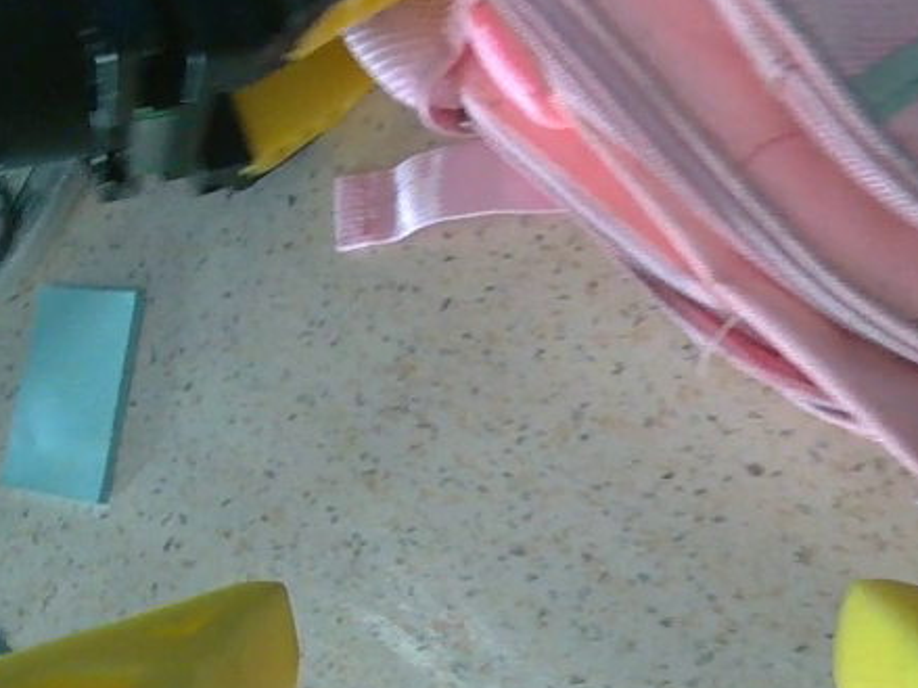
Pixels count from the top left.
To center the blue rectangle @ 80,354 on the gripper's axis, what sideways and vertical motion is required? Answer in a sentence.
It's 6.9 in to the left and 2.8 in down in the gripper's frame.

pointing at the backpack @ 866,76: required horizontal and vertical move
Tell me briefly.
Approximately 2.1 in to the right and 1.9 in up.

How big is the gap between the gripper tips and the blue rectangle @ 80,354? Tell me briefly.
Close to 10.7 in.

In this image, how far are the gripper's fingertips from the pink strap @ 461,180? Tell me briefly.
I estimate 7.1 in.

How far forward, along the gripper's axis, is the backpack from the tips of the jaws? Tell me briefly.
About 3.1 in, forward only.

